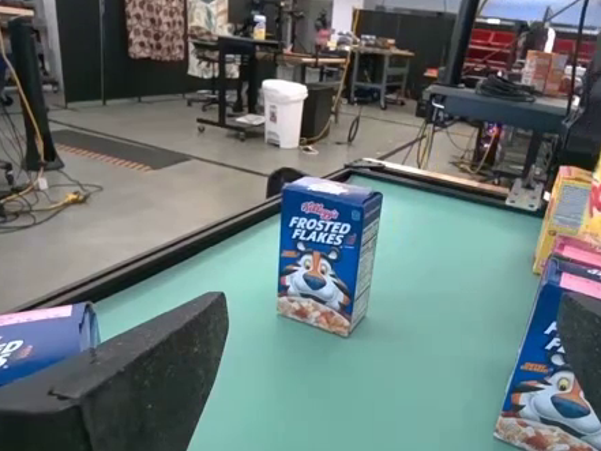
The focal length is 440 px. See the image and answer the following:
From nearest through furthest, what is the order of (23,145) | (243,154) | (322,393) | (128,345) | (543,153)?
(128,345) → (322,393) → (543,153) → (23,145) → (243,154)

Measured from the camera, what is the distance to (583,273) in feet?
0.786

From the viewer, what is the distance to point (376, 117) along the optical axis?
632.6cm

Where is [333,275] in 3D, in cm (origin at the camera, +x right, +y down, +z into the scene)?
(2.8, 4.2, 36.7)

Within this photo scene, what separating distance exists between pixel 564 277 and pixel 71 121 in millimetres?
5650

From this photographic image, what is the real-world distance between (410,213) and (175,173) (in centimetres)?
335.2

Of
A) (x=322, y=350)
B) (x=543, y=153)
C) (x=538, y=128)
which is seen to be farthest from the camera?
(x=538, y=128)

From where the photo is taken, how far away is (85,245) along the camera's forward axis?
2538mm

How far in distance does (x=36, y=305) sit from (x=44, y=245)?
7.948ft

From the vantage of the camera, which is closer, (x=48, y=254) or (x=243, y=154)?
(x=48, y=254)

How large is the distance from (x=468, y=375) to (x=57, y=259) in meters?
2.438

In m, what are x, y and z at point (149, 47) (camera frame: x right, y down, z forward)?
(-1.858, -2.226, 5.796)

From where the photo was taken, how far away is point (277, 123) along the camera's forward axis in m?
4.952

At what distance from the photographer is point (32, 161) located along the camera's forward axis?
11.710 ft

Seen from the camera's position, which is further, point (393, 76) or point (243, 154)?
point (393, 76)

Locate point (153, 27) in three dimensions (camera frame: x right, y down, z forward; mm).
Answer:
(-1800, -2453, 5766)

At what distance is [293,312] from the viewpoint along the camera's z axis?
1.314 feet

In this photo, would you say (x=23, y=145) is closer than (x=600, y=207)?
No

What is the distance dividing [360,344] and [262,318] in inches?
3.62

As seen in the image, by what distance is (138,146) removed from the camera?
4452 mm

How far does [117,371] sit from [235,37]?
5089 mm

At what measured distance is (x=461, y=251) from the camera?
555 mm

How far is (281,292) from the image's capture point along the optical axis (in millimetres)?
403
